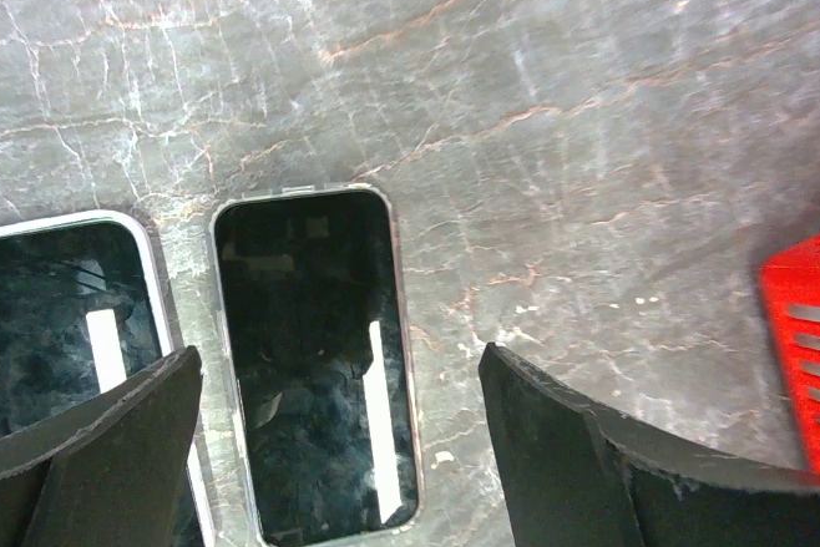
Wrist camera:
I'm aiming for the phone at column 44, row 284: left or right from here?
left
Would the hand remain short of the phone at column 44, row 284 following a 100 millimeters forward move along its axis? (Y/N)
N
